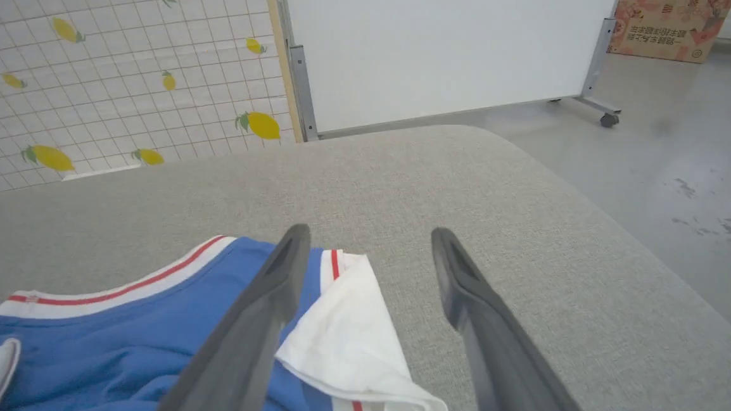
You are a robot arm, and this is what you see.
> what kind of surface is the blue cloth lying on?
a plain grey tabletop
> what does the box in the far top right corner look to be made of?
cardboard
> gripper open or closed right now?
open
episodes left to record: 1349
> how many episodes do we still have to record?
There are 1349 episodes left to record.
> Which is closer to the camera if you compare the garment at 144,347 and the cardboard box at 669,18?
The garment.
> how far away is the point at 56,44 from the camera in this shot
About 67 cm.
